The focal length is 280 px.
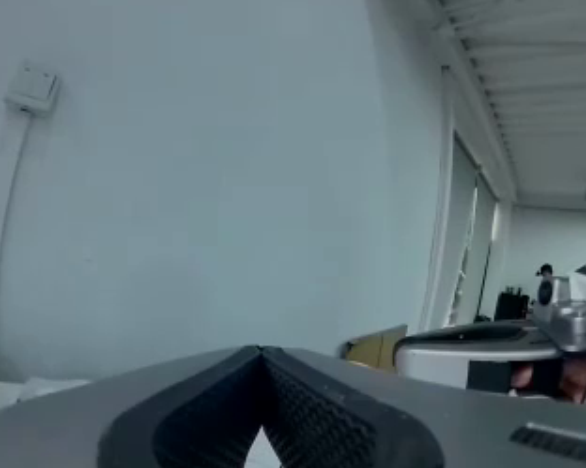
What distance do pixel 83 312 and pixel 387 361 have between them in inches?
51.48

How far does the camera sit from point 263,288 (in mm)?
761

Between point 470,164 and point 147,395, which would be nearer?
point 147,395

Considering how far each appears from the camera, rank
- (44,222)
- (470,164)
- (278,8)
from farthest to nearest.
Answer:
(470,164) > (278,8) > (44,222)

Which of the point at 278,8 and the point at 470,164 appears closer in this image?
the point at 278,8

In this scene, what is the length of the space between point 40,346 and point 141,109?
51.4 cm

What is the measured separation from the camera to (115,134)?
45.9 cm

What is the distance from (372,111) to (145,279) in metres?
0.981

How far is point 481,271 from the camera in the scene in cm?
382.5

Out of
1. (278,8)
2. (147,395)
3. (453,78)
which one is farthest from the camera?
(453,78)

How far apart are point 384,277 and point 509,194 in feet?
13.961

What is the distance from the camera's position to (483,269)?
12.790 ft

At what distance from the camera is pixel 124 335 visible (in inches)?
20.26

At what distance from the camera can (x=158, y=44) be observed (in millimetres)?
482

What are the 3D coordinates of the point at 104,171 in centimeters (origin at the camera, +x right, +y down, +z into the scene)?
(-35.5, -11.5, 45.6)

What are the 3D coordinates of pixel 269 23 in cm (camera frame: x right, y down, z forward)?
(-5.1, -58.3, 66.8)

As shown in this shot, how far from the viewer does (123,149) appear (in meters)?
0.474

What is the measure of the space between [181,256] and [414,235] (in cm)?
119.6

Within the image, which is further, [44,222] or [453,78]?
[453,78]

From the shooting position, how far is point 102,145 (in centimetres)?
44.5

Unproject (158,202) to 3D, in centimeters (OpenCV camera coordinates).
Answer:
(-27.5, -6.4, 53.9)

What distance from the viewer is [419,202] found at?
1436 millimetres

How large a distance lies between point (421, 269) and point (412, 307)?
212 mm
